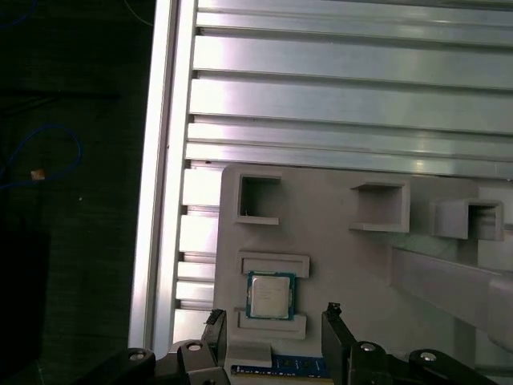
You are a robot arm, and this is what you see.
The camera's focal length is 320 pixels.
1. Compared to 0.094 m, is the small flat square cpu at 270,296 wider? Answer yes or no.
No
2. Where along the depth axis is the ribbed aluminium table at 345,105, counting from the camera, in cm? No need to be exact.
That's 28 cm.
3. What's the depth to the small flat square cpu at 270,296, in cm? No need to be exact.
Around 25 cm.
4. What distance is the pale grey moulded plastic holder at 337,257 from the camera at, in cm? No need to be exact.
Approximately 26 cm.
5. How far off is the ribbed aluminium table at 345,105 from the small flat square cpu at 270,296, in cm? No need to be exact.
17 cm or so.
